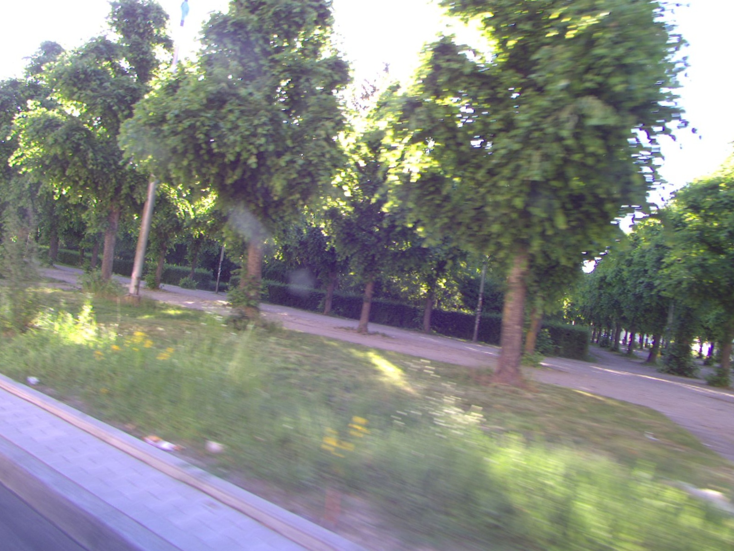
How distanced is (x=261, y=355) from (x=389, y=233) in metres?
9.57

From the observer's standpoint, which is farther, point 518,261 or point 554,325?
point 554,325

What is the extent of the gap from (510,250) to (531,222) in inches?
23.8

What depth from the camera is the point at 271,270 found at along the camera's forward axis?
38.5m

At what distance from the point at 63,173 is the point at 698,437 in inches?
696

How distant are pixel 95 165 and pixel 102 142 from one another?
192 centimetres

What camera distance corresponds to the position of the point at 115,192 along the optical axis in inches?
599

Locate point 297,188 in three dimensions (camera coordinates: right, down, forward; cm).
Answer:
(-149, -176, 961)

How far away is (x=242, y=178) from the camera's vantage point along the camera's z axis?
36.2 feet

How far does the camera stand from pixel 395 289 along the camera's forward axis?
1205 inches

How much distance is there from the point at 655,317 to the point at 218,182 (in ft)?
94.4

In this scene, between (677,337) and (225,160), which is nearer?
(225,160)

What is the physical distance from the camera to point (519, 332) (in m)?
8.46

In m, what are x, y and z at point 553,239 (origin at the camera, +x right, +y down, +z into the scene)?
(3.37, -0.63, 8.31)

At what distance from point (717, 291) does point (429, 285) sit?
11.9 m

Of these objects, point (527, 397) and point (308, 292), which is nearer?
point (527, 397)

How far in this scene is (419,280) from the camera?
2939 centimetres

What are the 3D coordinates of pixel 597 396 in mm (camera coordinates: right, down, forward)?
(4604, 2338, 9122)

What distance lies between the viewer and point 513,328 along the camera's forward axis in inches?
334

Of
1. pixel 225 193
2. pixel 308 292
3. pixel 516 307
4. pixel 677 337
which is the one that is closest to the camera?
pixel 516 307

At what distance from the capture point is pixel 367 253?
17.3 m

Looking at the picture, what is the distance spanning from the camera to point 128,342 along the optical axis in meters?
7.60

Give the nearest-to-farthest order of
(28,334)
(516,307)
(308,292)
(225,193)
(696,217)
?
(28,334) → (516,307) → (225,193) → (696,217) → (308,292)
